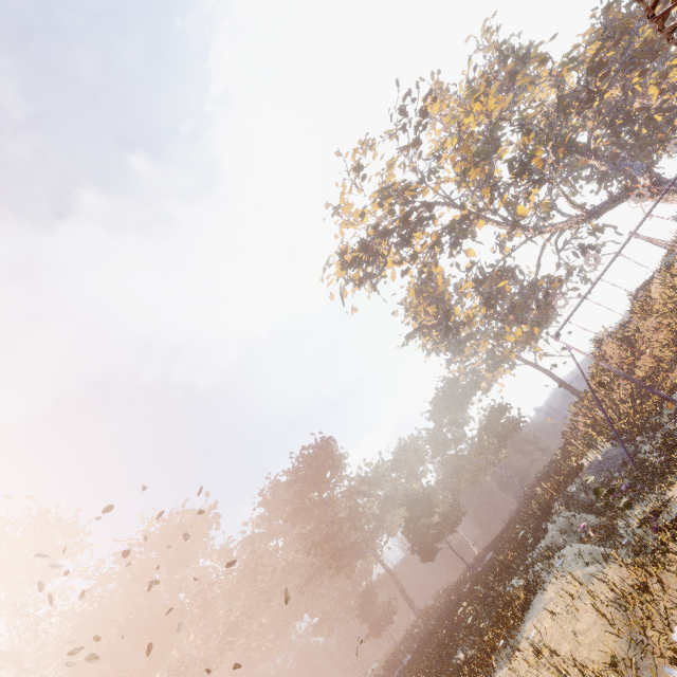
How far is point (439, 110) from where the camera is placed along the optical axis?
41.7 m

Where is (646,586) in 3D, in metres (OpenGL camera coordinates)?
(5.83, -4.69, -6.40)

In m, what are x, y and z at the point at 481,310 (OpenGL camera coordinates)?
(14.52, 2.84, -34.28)

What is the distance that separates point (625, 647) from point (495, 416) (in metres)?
49.7

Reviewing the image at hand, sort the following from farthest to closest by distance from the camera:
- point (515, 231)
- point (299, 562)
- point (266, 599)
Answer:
point (299, 562) → point (266, 599) → point (515, 231)

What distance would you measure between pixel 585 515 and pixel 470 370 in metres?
37.7

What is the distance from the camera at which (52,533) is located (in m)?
44.3

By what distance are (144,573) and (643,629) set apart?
189ft

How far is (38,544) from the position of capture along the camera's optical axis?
4406 cm

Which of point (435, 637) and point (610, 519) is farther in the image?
point (435, 637)

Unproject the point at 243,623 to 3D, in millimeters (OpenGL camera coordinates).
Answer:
(-13180, -39688, -47125)

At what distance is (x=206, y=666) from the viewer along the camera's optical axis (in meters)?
37.6

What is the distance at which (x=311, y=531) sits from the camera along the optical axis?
53031 mm

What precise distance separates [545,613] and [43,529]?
191ft

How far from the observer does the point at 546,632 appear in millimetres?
8180

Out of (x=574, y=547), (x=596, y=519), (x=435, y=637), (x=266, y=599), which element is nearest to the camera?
(x=574, y=547)

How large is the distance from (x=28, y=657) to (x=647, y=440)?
72.5m

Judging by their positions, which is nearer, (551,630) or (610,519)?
(551,630)

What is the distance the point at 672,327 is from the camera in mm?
21953

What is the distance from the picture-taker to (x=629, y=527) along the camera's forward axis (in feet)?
37.8

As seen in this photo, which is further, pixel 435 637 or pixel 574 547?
pixel 435 637

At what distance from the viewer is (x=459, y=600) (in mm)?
23000

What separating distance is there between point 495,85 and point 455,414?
43.8m
